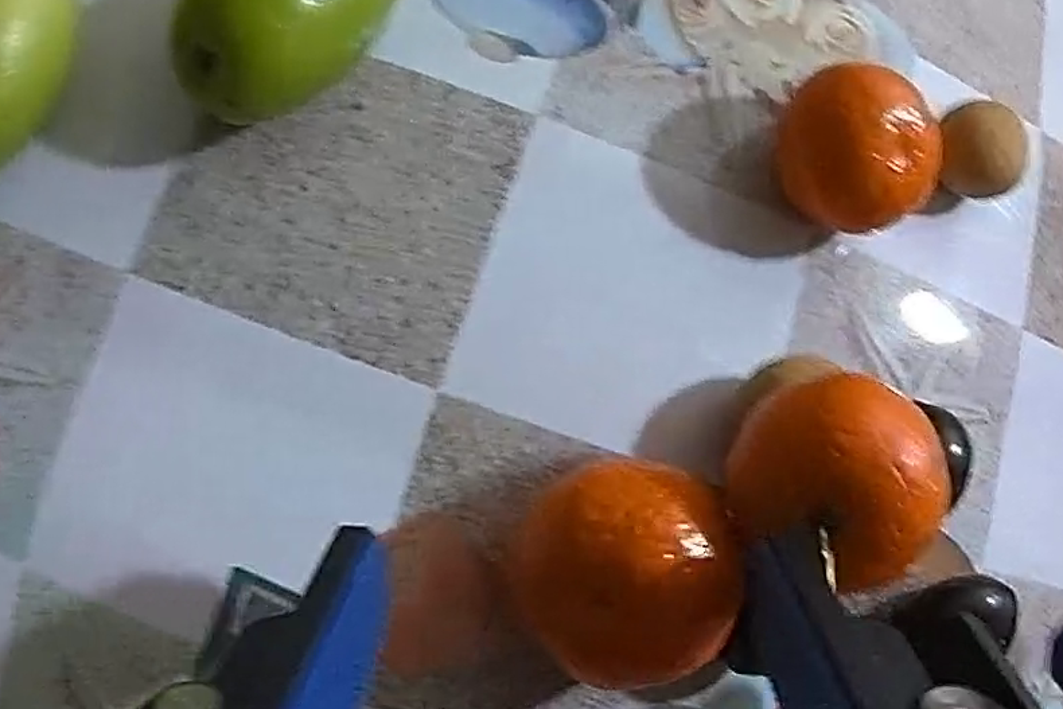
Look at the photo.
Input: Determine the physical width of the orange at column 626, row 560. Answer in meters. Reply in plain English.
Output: The real width of the orange at column 626, row 560 is roughly 0.04m.
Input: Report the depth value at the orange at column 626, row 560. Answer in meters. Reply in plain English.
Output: The orange at column 626, row 560 is at a depth of 0.12m.
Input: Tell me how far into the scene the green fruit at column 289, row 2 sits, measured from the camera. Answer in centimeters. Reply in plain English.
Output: The green fruit at column 289, row 2 appears at a camera distance of 13cm.
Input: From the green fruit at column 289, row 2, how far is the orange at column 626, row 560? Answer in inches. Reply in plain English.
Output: Straight-line distance, the green fruit at column 289, row 2 to the orange at column 626, row 560: 4in.
